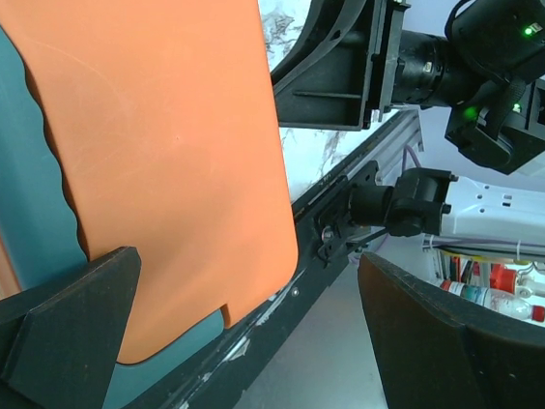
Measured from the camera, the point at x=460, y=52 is 0.27 m away.
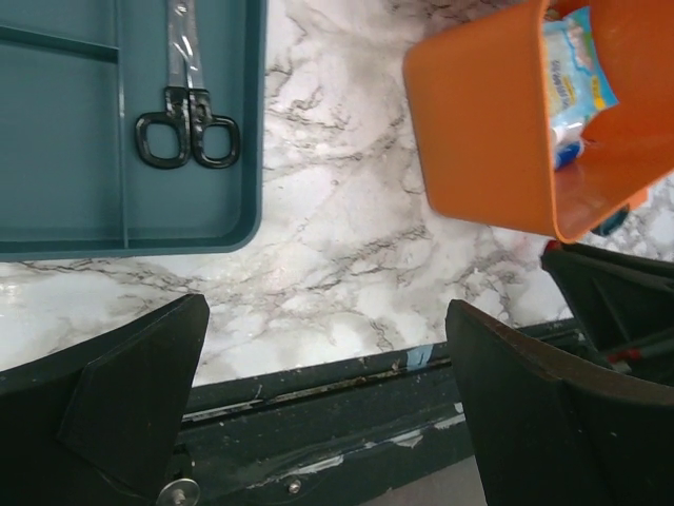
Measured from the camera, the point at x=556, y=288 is 0.51 m away.
